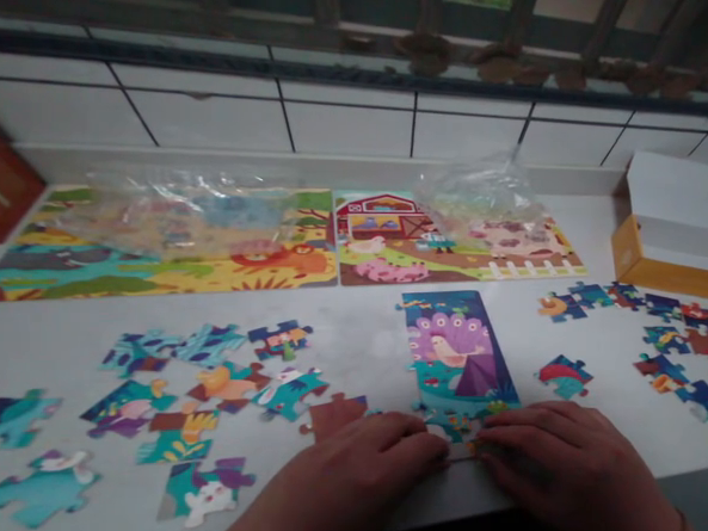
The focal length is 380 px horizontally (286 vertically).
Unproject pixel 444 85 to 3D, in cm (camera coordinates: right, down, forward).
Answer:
(10.9, -27.7, 47.2)

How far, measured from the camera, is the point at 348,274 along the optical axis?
44.9 centimetres

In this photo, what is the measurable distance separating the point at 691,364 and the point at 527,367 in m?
0.188

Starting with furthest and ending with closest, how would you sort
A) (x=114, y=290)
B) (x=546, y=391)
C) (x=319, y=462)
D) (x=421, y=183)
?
(x=421, y=183)
(x=114, y=290)
(x=546, y=391)
(x=319, y=462)

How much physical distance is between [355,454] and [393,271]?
0.272 metres

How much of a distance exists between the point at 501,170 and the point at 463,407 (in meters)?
0.428

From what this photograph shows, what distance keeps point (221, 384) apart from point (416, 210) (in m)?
0.366

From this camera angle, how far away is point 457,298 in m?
0.411

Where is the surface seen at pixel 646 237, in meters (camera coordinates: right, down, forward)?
(0.405, -0.059, 0.463)

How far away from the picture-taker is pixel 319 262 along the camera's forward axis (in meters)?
0.465

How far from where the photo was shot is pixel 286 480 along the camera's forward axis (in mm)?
224

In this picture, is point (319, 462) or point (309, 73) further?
point (309, 73)

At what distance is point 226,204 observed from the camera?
546 millimetres

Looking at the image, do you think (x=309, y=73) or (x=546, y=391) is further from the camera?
(x=309, y=73)

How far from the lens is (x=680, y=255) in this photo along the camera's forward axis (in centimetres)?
45.3

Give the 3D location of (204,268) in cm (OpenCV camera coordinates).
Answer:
(-14.7, 0.7, 46.2)

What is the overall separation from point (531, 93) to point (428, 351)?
0.432 meters

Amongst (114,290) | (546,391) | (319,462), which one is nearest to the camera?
(319,462)

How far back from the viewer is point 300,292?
43.0 cm

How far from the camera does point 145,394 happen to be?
1.126ft

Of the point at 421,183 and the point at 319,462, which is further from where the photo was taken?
the point at 421,183

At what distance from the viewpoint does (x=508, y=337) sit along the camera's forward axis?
362 millimetres

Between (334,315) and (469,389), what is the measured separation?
16.7cm
